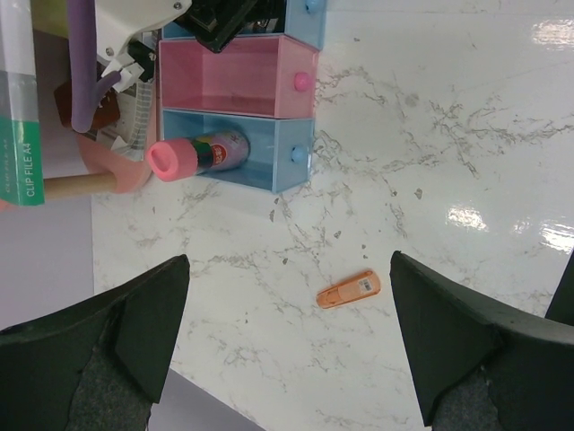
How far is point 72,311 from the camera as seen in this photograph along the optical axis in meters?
0.089

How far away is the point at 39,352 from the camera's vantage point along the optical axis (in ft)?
0.205

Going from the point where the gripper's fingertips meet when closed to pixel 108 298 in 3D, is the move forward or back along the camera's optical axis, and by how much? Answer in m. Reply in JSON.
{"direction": "back", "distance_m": 0.053}

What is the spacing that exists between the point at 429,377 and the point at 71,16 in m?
0.287

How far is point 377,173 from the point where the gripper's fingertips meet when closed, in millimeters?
256

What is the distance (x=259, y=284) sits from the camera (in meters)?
0.491

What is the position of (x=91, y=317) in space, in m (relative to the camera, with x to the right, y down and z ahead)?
(-0.047, 0.024, 0.082)

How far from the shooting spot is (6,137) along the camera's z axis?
0.333 metres

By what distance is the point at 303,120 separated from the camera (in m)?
0.380

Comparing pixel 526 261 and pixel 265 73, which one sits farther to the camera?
pixel 265 73

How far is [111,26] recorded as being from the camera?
9.55 inches

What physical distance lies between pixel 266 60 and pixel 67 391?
40.5 cm

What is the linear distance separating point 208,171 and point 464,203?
272mm

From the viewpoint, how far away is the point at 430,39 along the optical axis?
12.88 inches

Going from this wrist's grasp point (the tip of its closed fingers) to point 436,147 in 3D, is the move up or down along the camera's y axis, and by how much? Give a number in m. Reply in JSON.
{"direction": "up", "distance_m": 0.086}

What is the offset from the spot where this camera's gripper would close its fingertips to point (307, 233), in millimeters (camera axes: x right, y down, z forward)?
(20, 1, 287)

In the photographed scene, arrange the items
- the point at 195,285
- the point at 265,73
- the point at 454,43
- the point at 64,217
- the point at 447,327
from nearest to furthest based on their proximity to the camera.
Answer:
the point at 447,327
the point at 454,43
the point at 265,73
the point at 195,285
the point at 64,217

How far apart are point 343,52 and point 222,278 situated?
0.345 m

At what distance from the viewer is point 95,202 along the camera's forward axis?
2.119ft

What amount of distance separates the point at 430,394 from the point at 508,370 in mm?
46

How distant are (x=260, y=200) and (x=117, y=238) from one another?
13.13 inches

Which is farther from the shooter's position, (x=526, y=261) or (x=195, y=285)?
(x=195, y=285)

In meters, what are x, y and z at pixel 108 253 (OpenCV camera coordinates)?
(-0.347, 0.069, 0.659)

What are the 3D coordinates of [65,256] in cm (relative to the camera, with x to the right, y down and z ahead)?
(-41.7, 7.3, 64.3)

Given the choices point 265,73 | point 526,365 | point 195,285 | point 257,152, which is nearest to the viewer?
point 526,365

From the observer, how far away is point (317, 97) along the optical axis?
39.4 centimetres
